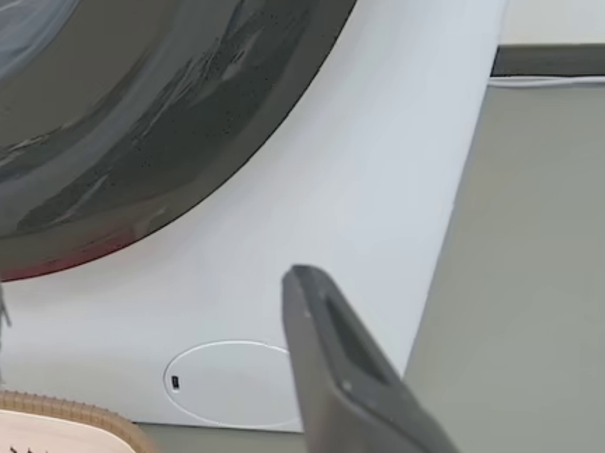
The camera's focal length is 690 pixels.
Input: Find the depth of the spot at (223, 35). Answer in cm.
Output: The estimated depth of the spot at (223, 35) from the camera is 29.7 centimeters.
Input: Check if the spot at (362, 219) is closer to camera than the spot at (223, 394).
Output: yes
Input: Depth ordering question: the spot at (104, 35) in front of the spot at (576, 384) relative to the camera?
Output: yes
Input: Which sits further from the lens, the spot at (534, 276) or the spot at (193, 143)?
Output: As for the spot at (193, 143) and the spot at (534, 276), the farther away is the spot at (534, 276).
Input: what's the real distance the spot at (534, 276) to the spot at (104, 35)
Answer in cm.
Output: The 3D distance between the spot at (534, 276) and the spot at (104, 35) comes to 60.1 centimeters.
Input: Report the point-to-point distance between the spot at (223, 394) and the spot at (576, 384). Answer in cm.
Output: The distance separating the spot at (223, 394) and the spot at (576, 384) is roughly 32.3 centimeters.
